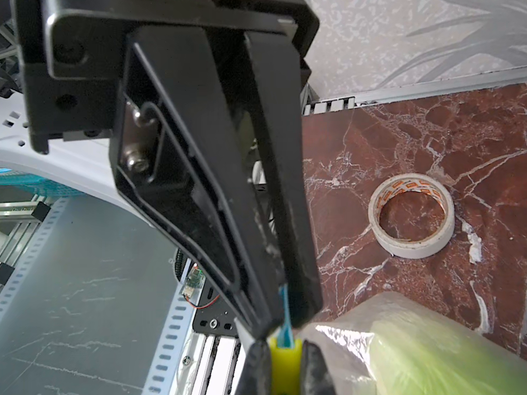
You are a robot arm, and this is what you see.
Could you estimate how far the tape roll at x=412, y=249 is from the fingertips of the gripper? (Unit: mm) A rough figure will do.
332 mm
